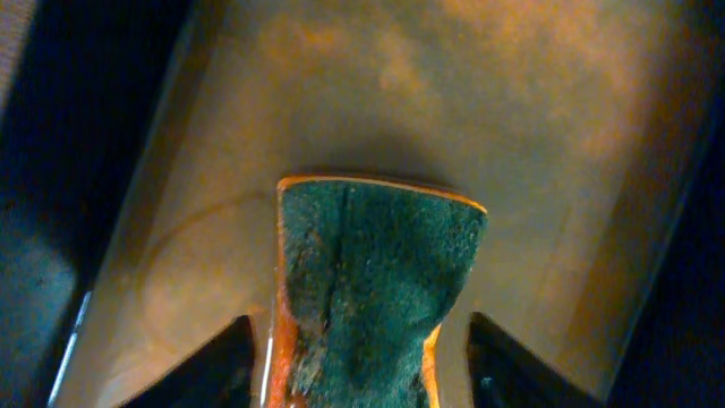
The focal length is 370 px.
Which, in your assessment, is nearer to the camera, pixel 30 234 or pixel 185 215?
pixel 30 234

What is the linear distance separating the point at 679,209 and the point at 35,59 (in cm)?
18.5

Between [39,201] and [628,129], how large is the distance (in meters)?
0.174

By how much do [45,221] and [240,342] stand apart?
0.059m

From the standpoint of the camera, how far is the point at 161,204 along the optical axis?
0.383 feet

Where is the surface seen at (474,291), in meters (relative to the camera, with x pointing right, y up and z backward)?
(0.037, -0.029, -0.123)

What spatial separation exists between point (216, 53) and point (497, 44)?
9.1cm

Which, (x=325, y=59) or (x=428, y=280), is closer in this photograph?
(x=428, y=280)

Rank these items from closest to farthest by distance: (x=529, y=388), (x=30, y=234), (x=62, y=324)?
(x=529, y=388) → (x=30, y=234) → (x=62, y=324)

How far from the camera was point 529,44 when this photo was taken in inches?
4.76

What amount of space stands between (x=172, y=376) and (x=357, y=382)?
0.149 feet

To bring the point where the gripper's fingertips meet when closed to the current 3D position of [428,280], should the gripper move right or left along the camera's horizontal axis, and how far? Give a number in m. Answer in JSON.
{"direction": "right", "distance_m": 0.018}

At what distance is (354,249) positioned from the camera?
0.295 ft

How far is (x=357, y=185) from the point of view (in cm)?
8.9

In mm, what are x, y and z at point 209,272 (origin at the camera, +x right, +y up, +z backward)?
(-50, -22, -118)

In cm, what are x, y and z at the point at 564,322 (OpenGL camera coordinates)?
(6.9, -4.0, -12.5)

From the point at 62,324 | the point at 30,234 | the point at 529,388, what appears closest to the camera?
the point at 529,388

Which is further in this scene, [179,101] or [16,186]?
[179,101]

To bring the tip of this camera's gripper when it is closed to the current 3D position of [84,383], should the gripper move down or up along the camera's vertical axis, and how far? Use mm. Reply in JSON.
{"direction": "down", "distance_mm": 24}

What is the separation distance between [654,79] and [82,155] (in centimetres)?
17.7

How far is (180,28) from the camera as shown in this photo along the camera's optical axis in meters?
0.113

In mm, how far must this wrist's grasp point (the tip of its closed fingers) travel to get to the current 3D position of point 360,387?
13

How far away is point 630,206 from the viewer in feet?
0.410

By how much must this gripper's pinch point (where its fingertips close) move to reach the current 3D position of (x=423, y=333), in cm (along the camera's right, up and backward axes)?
(1.7, 0.0, -0.1)

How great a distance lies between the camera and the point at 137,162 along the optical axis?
115 millimetres

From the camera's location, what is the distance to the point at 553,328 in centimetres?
12.5

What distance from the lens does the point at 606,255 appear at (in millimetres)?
125
